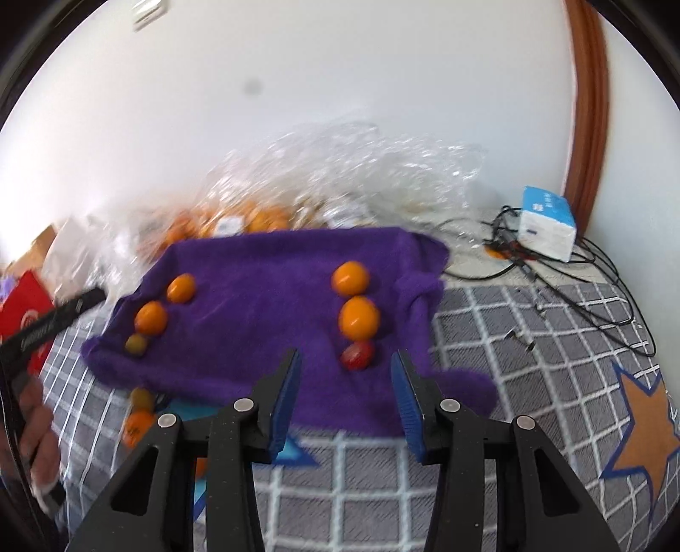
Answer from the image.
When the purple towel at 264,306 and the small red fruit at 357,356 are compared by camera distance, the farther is the purple towel.
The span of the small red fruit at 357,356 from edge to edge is 0.027 meters.
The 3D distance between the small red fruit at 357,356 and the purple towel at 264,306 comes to 0.120 meters.
